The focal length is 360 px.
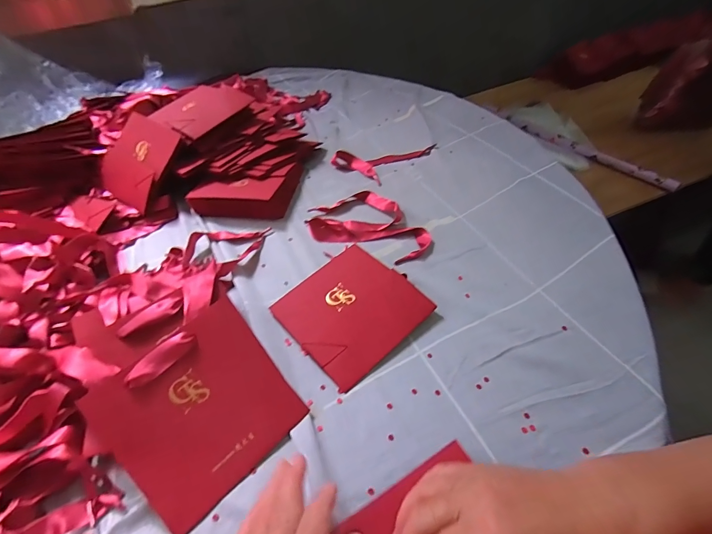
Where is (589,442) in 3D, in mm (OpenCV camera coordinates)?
(202, 152, 313)

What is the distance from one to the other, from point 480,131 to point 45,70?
1.08m

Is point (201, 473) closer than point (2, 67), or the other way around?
point (201, 473)

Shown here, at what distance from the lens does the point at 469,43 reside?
1.47 meters

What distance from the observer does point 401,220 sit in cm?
52.9

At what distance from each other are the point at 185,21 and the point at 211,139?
92.4 centimetres

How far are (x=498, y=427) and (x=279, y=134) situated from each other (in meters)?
0.56

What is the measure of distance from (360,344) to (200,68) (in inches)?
52.97

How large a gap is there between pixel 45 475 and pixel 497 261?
1.688 feet

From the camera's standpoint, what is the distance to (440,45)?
1.50 m

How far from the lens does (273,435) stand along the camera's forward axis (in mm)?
325

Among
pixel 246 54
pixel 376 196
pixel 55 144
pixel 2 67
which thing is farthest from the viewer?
pixel 246 54

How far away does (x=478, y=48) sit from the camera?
1471mm

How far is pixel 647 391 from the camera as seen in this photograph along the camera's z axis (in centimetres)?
33.7

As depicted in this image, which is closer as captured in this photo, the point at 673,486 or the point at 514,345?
the point at 673,486

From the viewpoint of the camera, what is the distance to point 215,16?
1286 millimetres

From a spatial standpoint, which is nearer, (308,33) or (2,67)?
(2,67)

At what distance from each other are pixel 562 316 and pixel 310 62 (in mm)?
1509

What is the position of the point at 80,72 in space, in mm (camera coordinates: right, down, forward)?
(-740, -522, 971)

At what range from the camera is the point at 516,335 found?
387 mm

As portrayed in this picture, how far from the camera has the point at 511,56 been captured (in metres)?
1.46

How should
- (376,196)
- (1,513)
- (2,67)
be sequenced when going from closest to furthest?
(1,513) < (376,196) < (2,67)

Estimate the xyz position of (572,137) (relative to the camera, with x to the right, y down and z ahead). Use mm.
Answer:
(740, -444, 1236)
